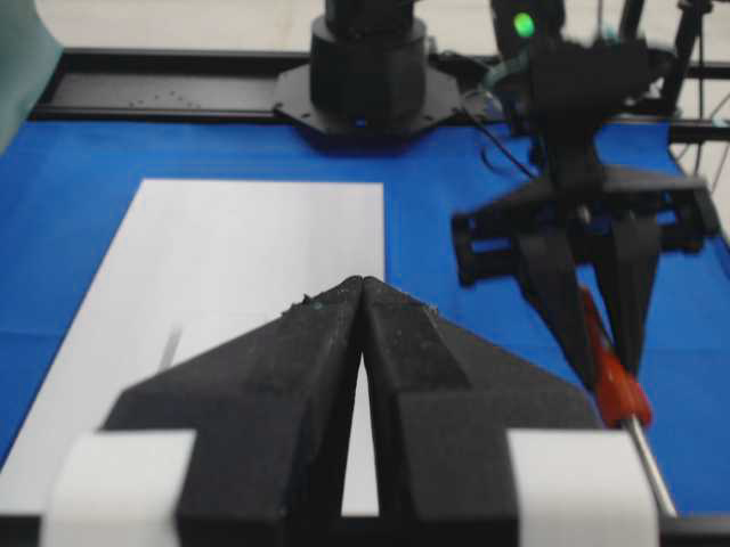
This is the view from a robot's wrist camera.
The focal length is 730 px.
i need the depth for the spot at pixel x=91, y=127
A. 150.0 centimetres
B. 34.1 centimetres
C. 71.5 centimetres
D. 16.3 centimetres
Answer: C. 71.5 centimetres
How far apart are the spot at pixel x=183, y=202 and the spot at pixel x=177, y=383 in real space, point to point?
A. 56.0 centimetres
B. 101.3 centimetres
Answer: A. 56.0 centimetres
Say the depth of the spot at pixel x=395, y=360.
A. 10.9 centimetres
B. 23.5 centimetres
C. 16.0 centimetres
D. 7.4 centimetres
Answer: D. 7.4 centimetres
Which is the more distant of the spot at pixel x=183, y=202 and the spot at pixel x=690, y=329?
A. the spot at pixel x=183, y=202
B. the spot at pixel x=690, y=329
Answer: A. the spot at pixel x=183, y=202
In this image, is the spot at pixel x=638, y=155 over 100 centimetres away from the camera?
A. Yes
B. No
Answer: B. No
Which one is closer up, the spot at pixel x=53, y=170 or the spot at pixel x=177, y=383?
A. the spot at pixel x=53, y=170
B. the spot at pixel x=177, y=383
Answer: B. the spot at pixel x=177, y=383
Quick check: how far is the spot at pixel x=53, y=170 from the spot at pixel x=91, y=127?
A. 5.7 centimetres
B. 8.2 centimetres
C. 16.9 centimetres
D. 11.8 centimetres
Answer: B. 8.2 centimetres
